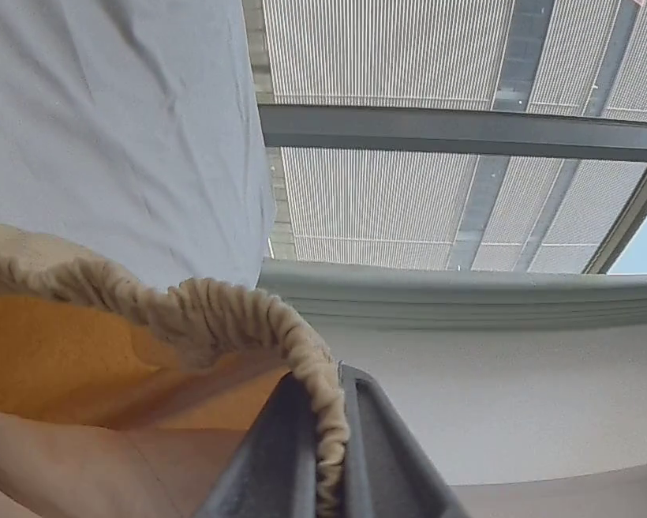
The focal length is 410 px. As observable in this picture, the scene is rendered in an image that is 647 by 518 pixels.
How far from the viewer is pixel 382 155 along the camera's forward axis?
1434mm

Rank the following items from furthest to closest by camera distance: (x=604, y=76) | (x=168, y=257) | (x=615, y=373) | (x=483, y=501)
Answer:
(x=615, y=373)
(x=483, y=501)
(x=604, y=76)
(x=168, y=257)

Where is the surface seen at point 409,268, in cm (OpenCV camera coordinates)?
(40.8, 5.0, 197.2)

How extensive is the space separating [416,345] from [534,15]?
1629 mm

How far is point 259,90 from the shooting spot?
136.7 centimetres

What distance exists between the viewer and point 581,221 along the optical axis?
1663 millimetres

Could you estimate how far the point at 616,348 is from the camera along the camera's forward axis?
6.741ft

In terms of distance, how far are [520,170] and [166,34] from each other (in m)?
1.32

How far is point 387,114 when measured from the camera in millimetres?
1371

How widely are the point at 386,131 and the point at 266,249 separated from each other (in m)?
0.61

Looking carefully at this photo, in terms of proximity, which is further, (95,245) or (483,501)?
(483,501)

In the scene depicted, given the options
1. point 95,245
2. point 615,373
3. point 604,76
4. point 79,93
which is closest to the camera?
point 79,93

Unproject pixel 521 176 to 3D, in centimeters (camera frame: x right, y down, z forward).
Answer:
(76.2, -29.0, 146.5)

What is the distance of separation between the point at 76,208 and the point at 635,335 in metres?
2.71

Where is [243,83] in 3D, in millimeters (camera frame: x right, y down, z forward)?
(-226, -481, 1055)

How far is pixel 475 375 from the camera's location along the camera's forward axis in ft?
6.71

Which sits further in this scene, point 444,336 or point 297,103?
point 444,336

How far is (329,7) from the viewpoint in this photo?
1093 millimetres

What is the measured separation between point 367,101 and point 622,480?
2.22 meters

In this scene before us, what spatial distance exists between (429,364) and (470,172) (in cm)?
105.9

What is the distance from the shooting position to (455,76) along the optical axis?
124.7 centimetres

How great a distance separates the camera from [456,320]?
2029 millimetres

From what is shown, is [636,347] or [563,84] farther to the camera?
[636,347]
